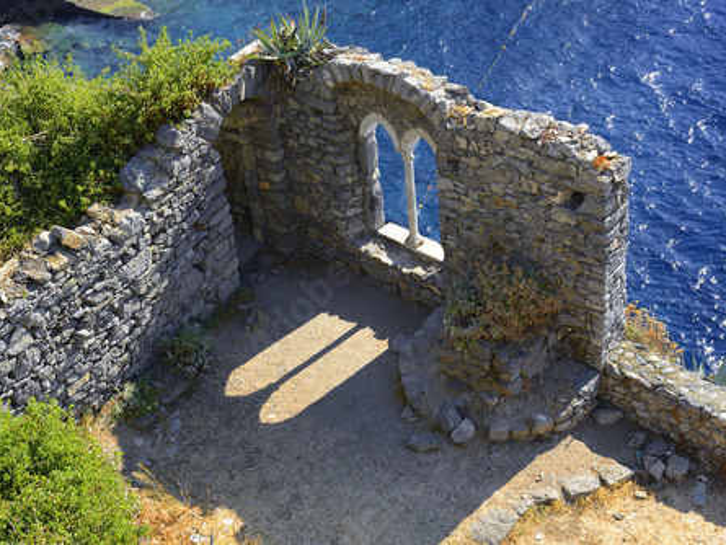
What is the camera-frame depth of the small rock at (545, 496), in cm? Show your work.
Opposite edges: (531, 497), (560, 494)
Real size across the line of sight ≈ 38.3 cm
Apparent size = √((560 - 531)² + (497 - 494)²) = 29 px
Focal length ≈ 780 px
Distance from the camera = focal length × real size / apparent size = 780 × 38.3 / 29 = 1030.1 cm
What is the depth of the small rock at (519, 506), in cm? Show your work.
Opposite edges: (515, 512), (532, 498)
Real size across the line of sight ≈ 29.5 cm
Apparent size = √((532 - 515)² + (512 - 498)²) = 22 px
Distance from the camera = focal length × real size / apparent size = 780 × 29.5 / 22 = 1045.9 cm
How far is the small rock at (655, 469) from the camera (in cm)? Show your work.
Opposite edges: (655, 457), (655, 480)
Real size across the line of sight ≈ 32.6 cm
Apparent size = 480 - 457 = 23 px
Distance from the camera = focal length × real size / apparent size = 780 × 32.6 / 23 = 1105.6 cm
